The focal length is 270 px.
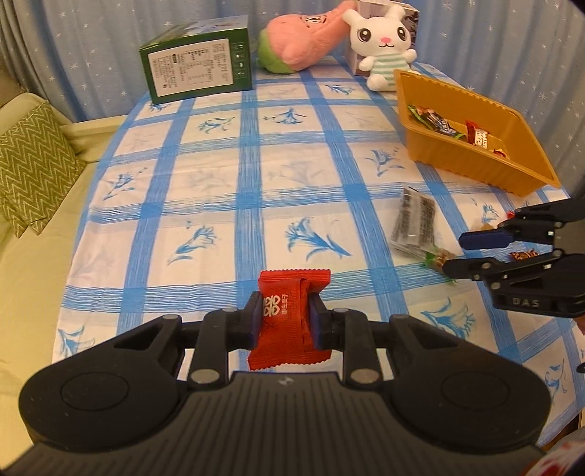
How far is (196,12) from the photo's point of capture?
58.6 centimetres

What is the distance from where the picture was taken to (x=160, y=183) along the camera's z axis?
1.040ft

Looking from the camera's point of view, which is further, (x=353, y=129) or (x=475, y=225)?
(x=353, y=129)

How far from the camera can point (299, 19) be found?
1.488 feet

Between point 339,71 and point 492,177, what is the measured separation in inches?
16.18

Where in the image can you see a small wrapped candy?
(523, 255)

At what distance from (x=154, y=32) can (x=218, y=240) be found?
33.61 inches

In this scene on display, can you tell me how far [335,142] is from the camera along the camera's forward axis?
359 millimetres

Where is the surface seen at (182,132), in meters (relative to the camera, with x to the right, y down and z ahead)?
(-0.159, -0.153, 0.381)

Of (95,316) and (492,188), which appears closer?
(95,316)

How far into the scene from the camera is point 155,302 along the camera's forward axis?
0.735 ft

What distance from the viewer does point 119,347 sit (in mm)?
69

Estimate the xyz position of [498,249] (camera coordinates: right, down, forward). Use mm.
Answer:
(252, 22, 249)

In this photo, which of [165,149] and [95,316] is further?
[165,149]

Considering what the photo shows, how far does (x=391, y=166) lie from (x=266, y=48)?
36.7 centimetres

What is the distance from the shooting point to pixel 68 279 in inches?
9.05

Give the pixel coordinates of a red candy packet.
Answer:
(289, 352)

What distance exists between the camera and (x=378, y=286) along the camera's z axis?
233 millimetres

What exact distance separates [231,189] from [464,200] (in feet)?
0.963

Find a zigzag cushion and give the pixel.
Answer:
(29,165)
